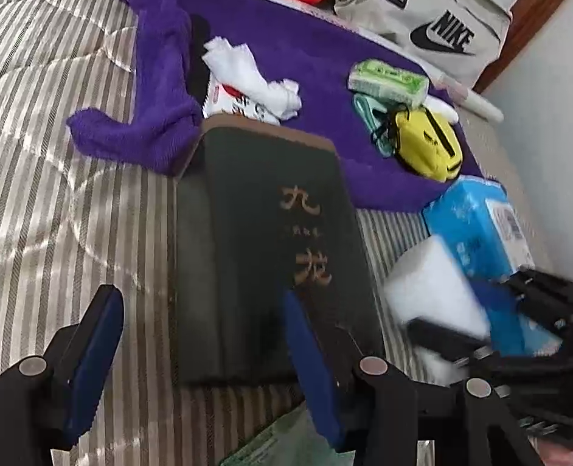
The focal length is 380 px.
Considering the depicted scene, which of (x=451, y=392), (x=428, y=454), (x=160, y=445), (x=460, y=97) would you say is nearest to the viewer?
(x=451, y=392)

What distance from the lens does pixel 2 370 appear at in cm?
12.1

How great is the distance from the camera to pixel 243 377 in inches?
4.81

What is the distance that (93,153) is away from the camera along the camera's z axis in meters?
0.190

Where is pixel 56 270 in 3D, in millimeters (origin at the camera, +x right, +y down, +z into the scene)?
(-109, 20, 155)

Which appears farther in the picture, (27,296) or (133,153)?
(133,153)

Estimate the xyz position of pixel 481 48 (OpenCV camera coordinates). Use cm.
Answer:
(33.5, -27.9, 49.5)

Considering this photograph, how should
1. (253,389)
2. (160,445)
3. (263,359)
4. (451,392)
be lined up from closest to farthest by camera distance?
(451,392) → (263,359) → (160,445) → (253,389)

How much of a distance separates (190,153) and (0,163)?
110 millimetres

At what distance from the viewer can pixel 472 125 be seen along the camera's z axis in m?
0.547

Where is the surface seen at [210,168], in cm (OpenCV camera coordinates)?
(-3.2, -2.7, 15.6)

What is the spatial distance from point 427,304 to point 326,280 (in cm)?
8.7

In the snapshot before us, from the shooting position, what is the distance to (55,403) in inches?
2.43

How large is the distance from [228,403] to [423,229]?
0.749 feet

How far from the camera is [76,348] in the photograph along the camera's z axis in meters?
0.076

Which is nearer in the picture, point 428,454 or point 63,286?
point 63,286

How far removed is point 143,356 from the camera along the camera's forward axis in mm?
160

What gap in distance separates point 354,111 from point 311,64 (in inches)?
2.65

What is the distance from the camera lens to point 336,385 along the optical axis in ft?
0.251

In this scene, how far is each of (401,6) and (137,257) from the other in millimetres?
455

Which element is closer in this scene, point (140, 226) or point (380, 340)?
point (380, 340)

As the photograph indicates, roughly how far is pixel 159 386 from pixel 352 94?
12.59 inches

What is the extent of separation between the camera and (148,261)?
18.4cm
